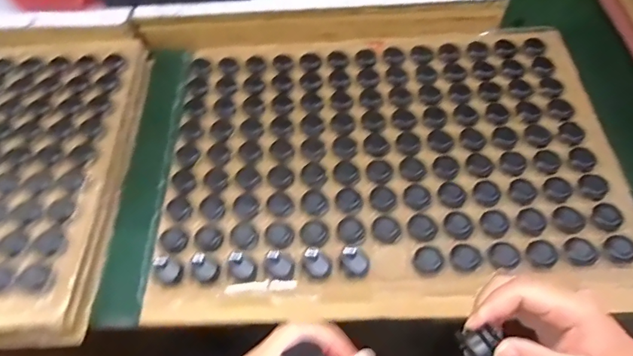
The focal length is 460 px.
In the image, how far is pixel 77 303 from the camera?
453 mm

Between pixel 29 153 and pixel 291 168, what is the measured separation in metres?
0.300

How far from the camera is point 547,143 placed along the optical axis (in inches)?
20.75

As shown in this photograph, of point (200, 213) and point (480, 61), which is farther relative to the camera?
point (480, 61)

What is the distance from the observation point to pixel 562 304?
304 mm

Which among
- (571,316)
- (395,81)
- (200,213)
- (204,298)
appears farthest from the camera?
(395,81)

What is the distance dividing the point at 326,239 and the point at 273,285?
0.072 m

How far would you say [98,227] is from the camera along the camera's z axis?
0.495 meters

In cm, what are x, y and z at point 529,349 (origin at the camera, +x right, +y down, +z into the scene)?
(13.4, 10.8, 29.5)

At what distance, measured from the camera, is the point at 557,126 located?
544 millimetres

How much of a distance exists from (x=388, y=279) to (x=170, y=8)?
17.90 inches

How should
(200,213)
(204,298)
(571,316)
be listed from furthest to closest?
(200,213) > (204,298) > (571,316)

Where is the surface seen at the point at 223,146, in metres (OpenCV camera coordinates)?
(-0.113, -0.038, 0.561)

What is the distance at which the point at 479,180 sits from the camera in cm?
50.8

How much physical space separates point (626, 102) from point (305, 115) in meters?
0.422

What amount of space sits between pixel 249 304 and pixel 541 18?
582 mm

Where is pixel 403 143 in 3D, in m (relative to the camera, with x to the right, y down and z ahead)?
(0.101, -0.040, 0.540)

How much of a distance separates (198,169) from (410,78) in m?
0.290

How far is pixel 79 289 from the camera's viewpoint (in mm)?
456

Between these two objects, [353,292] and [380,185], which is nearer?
[353,292]

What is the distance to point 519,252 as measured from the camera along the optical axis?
1.519ft

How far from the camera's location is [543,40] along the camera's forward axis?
2.008 feet

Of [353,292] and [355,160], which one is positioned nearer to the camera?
[353,292]
